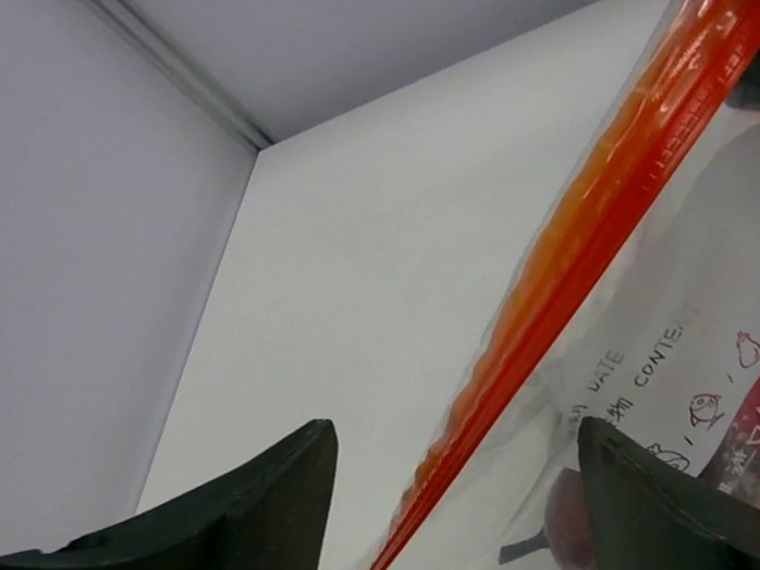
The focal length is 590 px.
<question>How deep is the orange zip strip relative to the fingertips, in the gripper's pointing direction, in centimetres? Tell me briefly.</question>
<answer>0.5 cm along the approach axis.</answer>
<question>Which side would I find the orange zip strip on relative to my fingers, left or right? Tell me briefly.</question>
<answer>Should be right.</answer>
